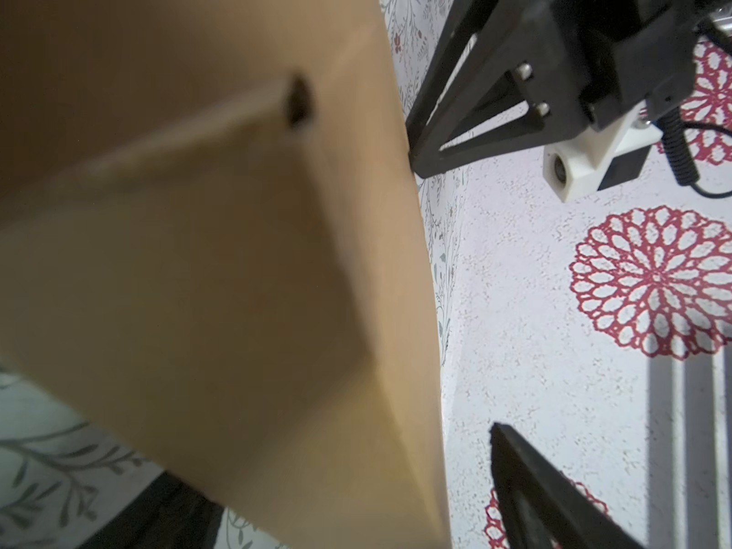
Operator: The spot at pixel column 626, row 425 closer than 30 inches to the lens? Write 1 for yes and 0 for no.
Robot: 1
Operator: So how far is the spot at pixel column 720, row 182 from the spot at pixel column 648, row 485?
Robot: 15.6 inches
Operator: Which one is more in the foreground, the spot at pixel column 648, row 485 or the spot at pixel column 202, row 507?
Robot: the spot at pixel column 202, row 507
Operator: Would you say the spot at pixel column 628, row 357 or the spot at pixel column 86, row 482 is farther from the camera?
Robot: the spot at pixel column 628, row 357
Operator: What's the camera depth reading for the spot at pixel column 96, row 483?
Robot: 3.7 inches
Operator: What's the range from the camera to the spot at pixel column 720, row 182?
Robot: 17.0 inches
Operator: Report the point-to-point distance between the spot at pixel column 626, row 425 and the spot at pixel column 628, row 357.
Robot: 3.4 inches
